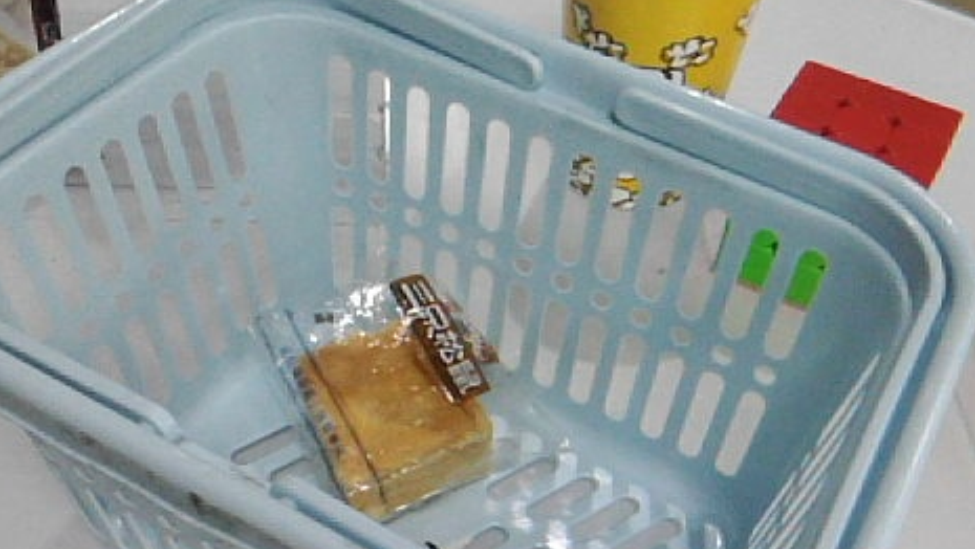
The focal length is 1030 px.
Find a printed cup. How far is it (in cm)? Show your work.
Location: (667, 7)
Edge pixels: (565, 19), (751, 19)
Span in pixels = 751 − 565 = 186 px
Real span ≈ 9.6 cm
Distance from the camera = focal length × real span / span in pixels = 1030 × 9.6 / 186 = 53.2 cm
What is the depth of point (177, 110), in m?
0.410
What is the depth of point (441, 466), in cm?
44.4
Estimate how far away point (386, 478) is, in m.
0.430
